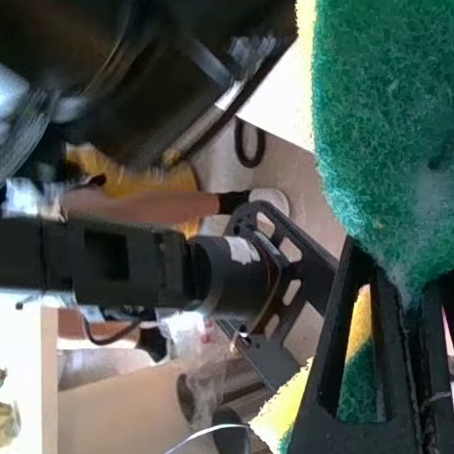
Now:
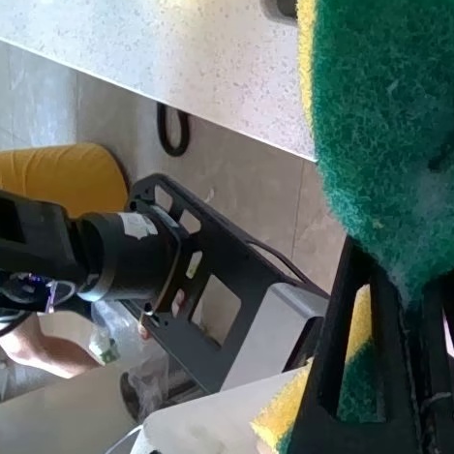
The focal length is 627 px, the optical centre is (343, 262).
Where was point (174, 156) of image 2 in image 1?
[248, 167]
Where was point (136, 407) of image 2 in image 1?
[190, 408]
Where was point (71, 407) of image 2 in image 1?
[129, 402]
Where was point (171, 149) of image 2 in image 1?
[246, 160]
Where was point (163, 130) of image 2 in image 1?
[239, 142]
